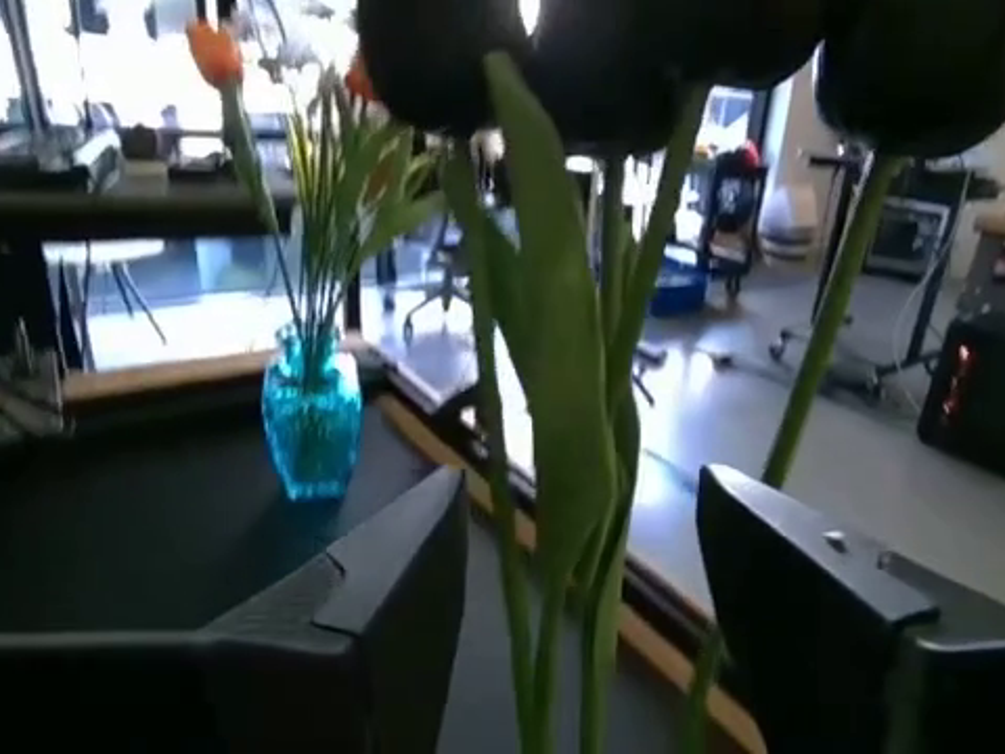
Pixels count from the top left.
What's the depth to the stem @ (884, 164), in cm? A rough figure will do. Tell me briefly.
From the viewpoint of this photo, the stem @ (884, 164) is 13cm away.
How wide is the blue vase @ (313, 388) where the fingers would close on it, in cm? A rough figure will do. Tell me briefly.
The breadth of the blue vase @ (313, 388) is about 7cm.
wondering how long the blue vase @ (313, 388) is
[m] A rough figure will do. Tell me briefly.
In the real world, the longest dimension of the blue vase @ (313, 388) is about 0.12m.
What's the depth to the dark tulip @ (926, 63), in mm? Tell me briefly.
The camera is separated from the dark tulip @ (926, 63) by 118mm.
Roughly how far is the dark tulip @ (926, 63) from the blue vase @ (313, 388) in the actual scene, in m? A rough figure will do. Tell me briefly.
The straight-line distance between the dark tulip @ (926, 63) and the blue vase @ (313, 388) is 0.44m.
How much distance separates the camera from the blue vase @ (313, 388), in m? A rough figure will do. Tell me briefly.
In camera coordinates, the blue vase @ (313, 388) has a depth of 0.49m.
